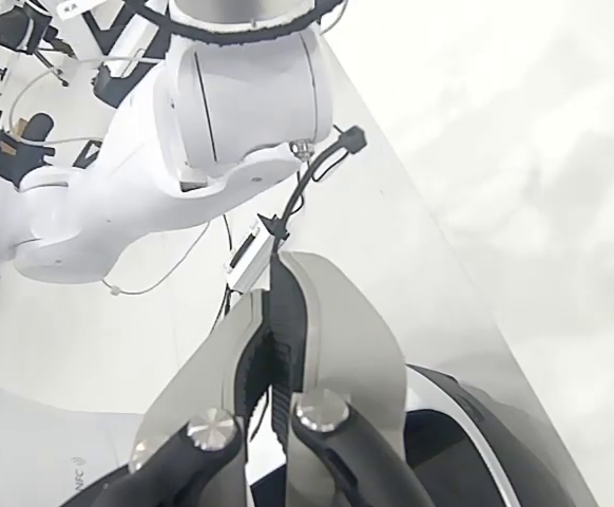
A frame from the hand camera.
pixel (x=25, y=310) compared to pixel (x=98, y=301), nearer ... Pixel (x=98, y=301).
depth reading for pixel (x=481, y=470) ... 0.76 metres.
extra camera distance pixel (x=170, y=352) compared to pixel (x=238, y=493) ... 1.79 metres.
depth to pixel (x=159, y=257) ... 2.16 metres.
